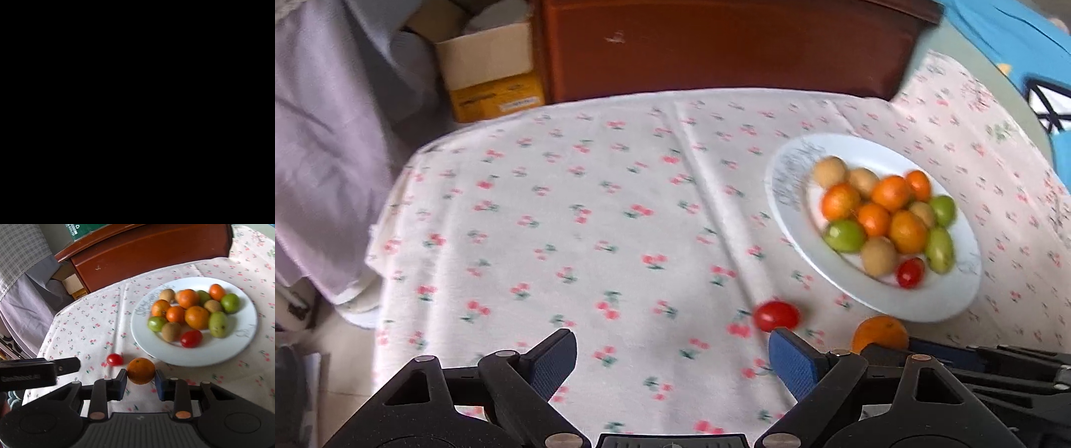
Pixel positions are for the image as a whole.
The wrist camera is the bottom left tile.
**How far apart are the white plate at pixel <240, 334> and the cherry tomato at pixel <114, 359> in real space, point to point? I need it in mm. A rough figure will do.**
Around 180 millimeters.

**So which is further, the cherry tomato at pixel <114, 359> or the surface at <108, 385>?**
It would be the cherry tomato at pixel <114, 359>.

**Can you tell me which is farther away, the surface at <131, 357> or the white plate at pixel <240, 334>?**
The surface at <131, 357> is further away.

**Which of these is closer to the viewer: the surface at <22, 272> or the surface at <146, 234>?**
the surface at <146, 234>

